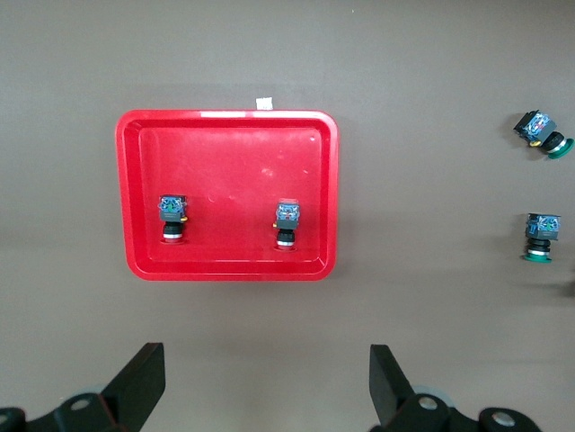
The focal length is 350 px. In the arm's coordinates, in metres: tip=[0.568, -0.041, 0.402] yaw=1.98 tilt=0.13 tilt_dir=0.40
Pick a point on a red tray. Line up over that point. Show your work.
Red tray: pixel (234, 162)
Going straight down, the gripper lands at: (283, 205)
Error right in the picture ≈ -0.076 m
Error up in the picture ≈ 0.066 m
Picture right, in the arm's axes = (cos(yaw), sin(yaw)) = (cos(1.98), sin(1.98)) = (-0.398, 0.917)
Picture up, in the arm's axes = (-sin(yaw), cos(yaw)) = (-0.917, -0.398)
Move = error right · picture right + error up · picture up = -0.076 · (-0.398, 0.917) + 0.066 · (-0.917, -0.398) = (-0.030, -0.096) m
Goal = tip + move = (0.568, -0.041) + (-0.030, -0.096) = (0.538, -0.137) m
Length of the move = √((-0.030)² + (-0.096)²) = 0.101 m
Lined up before moving (within 0.02 m)? 0.101 ≥ 0.02, so no
